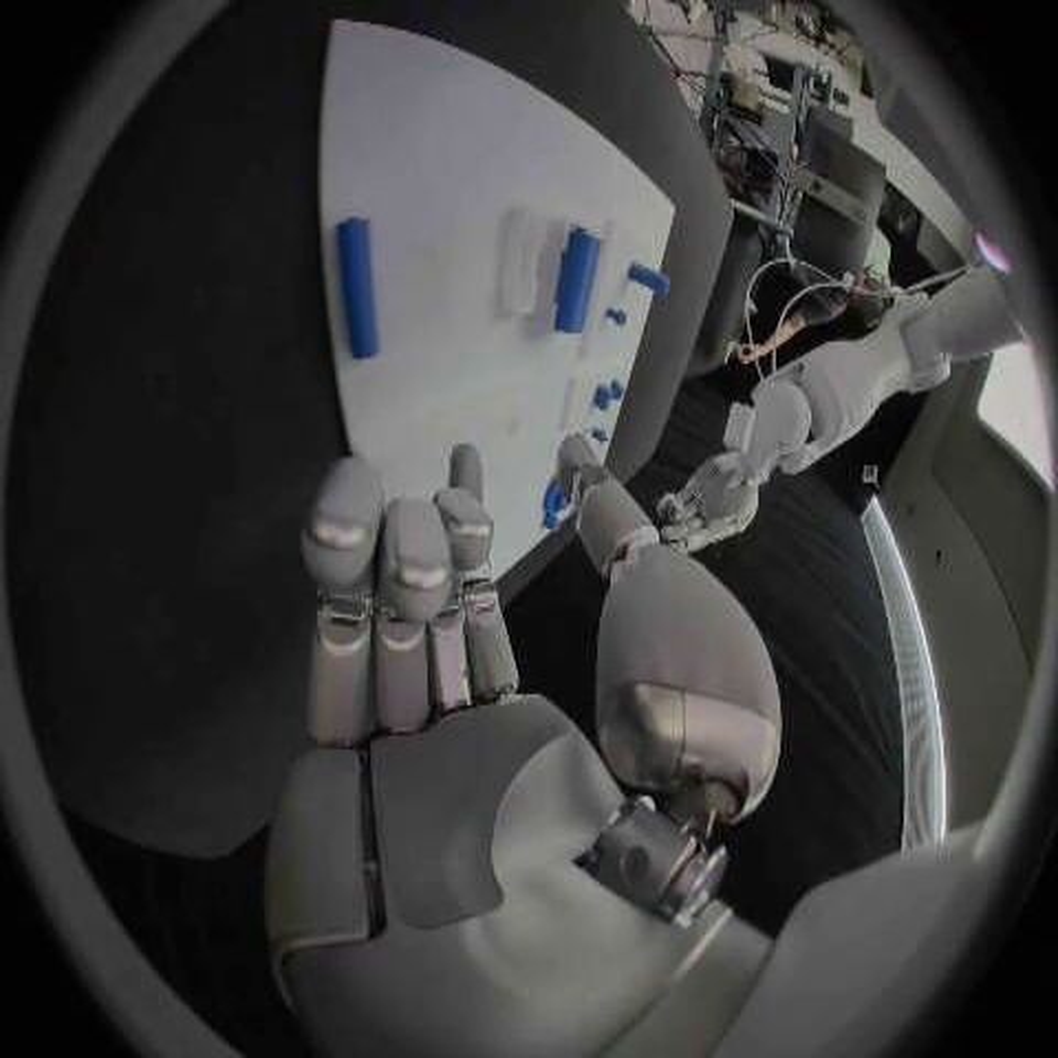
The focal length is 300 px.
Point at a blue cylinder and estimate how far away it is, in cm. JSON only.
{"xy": [578, 270], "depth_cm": 16.4}
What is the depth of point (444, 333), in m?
0.154
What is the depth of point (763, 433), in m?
0.288
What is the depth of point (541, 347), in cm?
22.0
